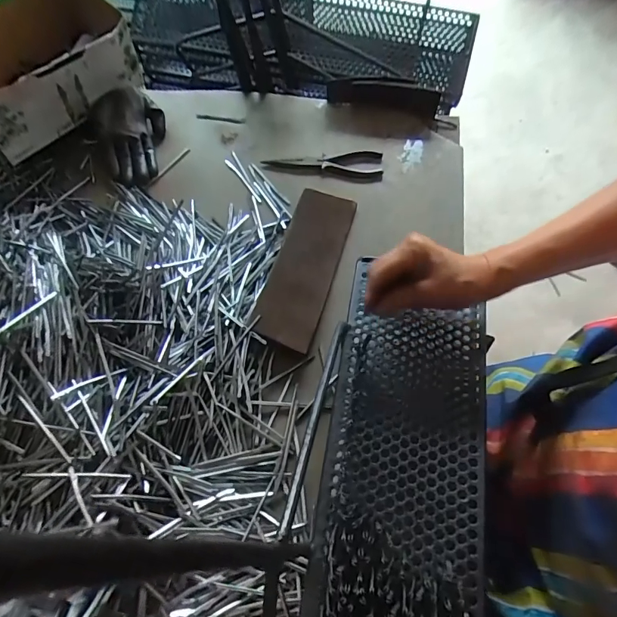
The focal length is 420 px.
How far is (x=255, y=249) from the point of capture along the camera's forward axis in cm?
60.4

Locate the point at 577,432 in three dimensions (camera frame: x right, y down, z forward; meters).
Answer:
(0.232, 0.107, 0.366)

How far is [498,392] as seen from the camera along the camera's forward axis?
51.9cm

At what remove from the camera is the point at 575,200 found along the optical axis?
4.396 ft

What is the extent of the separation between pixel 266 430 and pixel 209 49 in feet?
2.286

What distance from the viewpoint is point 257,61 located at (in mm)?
703

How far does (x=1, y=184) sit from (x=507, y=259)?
0.763 meters

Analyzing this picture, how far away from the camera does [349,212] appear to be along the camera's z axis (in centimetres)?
63.2

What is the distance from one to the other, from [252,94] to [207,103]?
0.081 meters

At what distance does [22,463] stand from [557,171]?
1552 mm

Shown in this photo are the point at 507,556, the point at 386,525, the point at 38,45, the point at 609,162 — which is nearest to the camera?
the point at 386,525

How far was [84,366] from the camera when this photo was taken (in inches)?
19.24

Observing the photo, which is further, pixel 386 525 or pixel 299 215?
pixel 299 215

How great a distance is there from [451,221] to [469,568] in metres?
0.459

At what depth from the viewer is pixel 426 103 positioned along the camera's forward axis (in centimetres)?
70.4

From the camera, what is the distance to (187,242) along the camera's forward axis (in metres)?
0.618

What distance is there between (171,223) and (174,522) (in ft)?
1.341

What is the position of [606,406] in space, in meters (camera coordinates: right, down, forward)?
(0.247, 0.081, 0.352)

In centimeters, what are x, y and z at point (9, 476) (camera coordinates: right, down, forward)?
(-30.4, 17.1, 43.0)

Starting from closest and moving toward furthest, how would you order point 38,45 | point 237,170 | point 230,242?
point 230,242 < point 237,170 < point 38,45

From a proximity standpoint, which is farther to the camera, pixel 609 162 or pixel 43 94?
pixel 609 162

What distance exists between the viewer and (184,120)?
74.0cm
